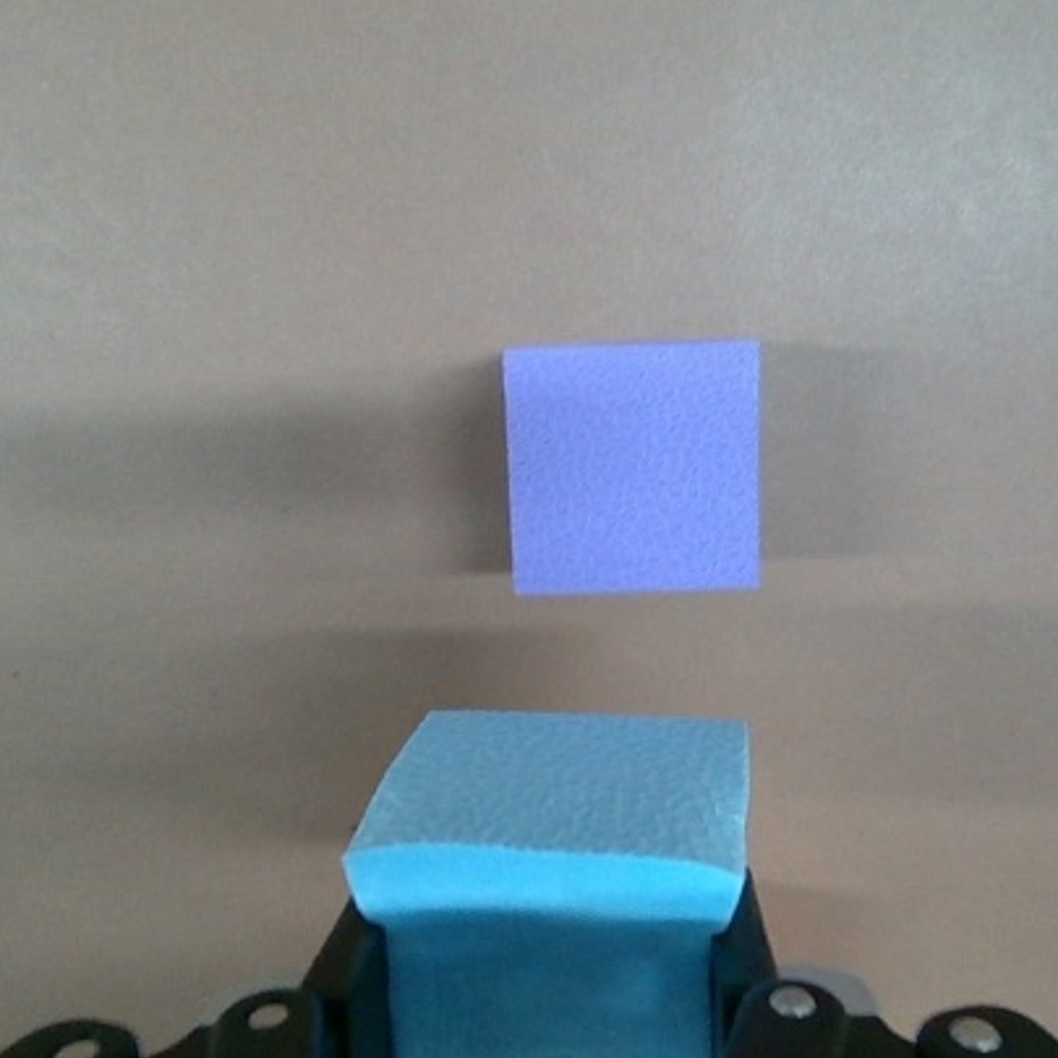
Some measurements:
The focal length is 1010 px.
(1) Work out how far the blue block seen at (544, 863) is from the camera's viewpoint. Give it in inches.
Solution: 5.8 inches
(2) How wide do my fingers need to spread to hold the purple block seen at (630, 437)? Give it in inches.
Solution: 2.2 inches
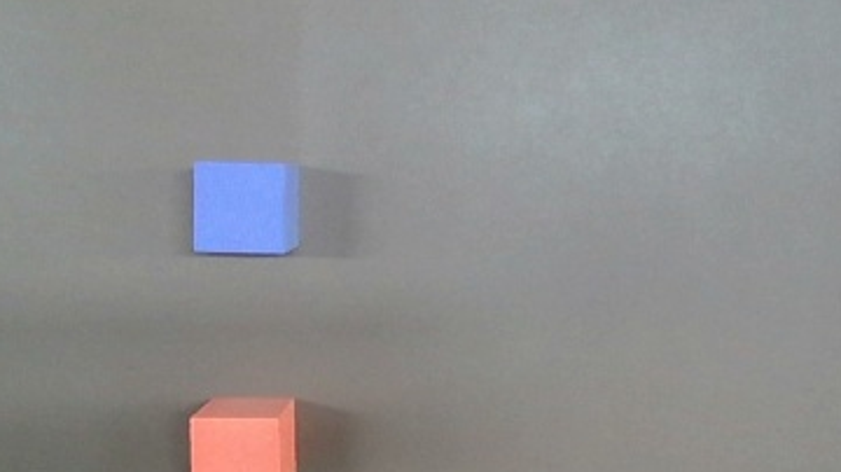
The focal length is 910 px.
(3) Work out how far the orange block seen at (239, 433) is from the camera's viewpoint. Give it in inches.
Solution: 24.5 inches
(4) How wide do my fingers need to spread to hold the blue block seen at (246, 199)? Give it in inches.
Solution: 2.6 inches
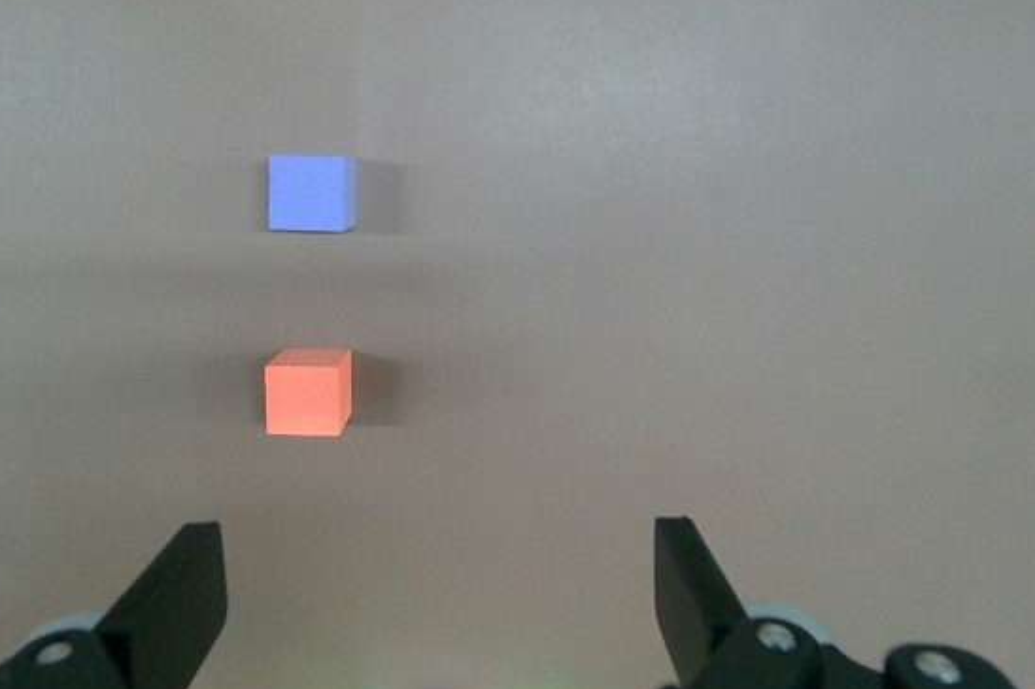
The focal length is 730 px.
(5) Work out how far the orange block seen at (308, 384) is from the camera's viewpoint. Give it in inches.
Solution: 24.0 inches
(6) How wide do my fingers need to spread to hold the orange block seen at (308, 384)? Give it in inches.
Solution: 2.8 inches
